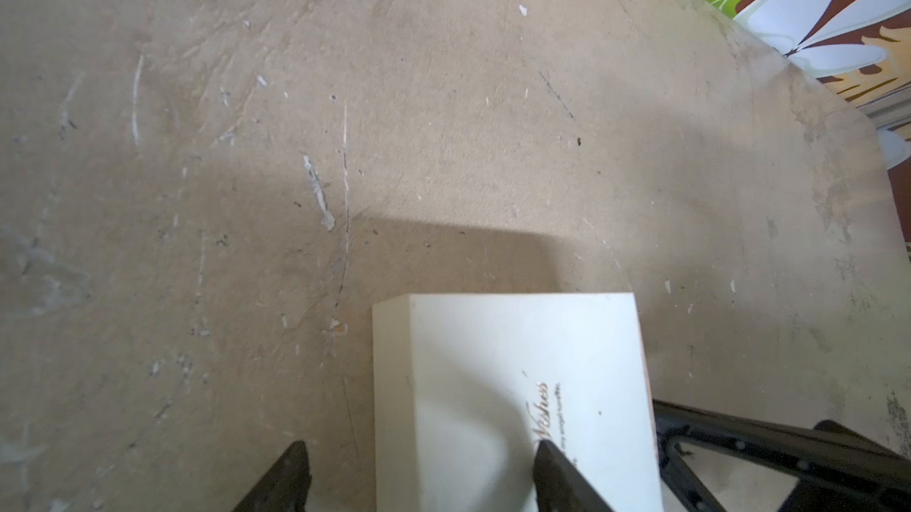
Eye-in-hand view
hand lateral shift for the jewelry box near column 468, row 368 = 0.01 meters right
